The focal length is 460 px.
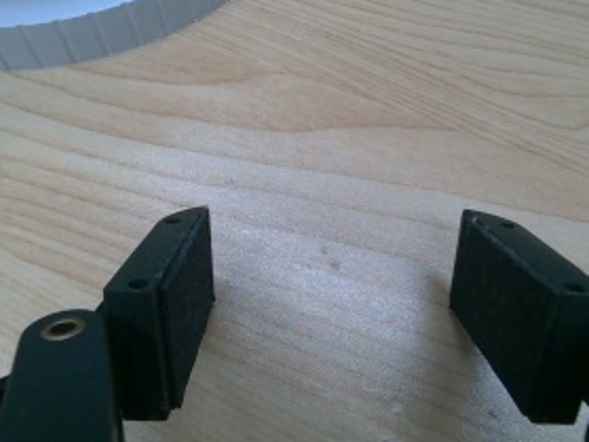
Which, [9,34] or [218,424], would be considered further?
[9,34]

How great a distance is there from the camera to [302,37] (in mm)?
152

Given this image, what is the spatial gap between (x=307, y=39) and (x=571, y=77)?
0.085 metres

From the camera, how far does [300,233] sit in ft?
0.378

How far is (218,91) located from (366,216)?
60 mm

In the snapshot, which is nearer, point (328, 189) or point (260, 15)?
point (328, 189)

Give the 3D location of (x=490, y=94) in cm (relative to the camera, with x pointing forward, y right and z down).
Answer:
(14.0, 6.0, -3.9)

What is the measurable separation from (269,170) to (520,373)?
0.078m

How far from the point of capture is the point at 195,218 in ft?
0.289

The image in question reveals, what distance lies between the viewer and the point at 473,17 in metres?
0.158

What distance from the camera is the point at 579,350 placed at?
0.066 metres

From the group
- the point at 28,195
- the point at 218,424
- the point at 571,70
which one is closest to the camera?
the point at 218,424

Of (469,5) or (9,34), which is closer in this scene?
(9,34)

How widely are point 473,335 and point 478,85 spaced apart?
0.268 feet

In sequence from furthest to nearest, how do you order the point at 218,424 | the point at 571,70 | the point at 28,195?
1. the point at 571,70
2. the point at 28,195
3. the point at 218,424

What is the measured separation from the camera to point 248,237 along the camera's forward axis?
4.51 inches

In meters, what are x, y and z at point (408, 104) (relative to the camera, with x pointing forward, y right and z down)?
(0.137, 0.034, -0.035)

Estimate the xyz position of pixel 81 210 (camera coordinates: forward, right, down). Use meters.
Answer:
(0.119, -0.055, -0.003)

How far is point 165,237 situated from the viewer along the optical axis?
8.0 cm

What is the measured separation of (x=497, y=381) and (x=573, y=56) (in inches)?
4.43

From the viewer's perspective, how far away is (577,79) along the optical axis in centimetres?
14.4

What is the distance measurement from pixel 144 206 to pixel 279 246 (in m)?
0.037

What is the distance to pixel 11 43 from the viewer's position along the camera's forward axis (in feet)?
0.452
